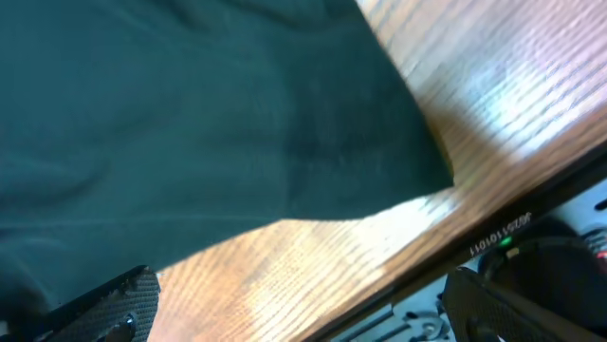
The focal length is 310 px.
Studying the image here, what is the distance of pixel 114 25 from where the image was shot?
0.19 m

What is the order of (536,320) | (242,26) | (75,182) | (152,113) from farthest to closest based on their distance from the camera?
(75,182)
(152,113)
(242,26)
(536,320)

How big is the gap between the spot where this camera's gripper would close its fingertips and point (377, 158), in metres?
0.13

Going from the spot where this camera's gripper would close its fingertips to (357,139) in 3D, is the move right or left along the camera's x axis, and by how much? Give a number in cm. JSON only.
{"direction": "right", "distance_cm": 3.8}

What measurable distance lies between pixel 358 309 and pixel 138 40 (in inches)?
10.64

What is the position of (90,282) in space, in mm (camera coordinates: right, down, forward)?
(-230, 123, 333)

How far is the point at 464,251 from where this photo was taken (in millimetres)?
199

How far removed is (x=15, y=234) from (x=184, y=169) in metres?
0.22

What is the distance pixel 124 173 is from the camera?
24.9cm

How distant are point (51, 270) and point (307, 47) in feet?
1.20

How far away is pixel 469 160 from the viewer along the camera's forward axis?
7.88 inches

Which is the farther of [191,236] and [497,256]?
[191,236]

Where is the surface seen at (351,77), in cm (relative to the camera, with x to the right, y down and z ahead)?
(3.1, -5.6, 18.6)

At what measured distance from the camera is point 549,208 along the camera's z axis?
197 millimetres

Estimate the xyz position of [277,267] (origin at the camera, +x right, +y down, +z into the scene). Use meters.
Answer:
(-0.021, 0.087, 0.276)

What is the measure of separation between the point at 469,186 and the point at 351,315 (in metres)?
0.16

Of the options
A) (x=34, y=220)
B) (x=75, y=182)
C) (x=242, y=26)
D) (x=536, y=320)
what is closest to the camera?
(x=536, y=320)

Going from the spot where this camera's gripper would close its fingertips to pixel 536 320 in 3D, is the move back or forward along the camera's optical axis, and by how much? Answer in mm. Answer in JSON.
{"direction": "back", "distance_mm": 33}

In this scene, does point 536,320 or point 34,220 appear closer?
point 536,320

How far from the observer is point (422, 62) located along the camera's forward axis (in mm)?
176

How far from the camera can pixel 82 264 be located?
32.0 centimetres

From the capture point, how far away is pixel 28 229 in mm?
302

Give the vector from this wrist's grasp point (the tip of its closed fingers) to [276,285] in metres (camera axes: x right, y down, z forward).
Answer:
(-0.023, 0.073, 0.193)

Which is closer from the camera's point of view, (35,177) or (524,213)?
(524,213)

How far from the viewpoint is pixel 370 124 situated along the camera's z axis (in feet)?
0.65

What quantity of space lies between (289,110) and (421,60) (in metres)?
0.09

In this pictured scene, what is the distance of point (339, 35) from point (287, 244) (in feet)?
0.55
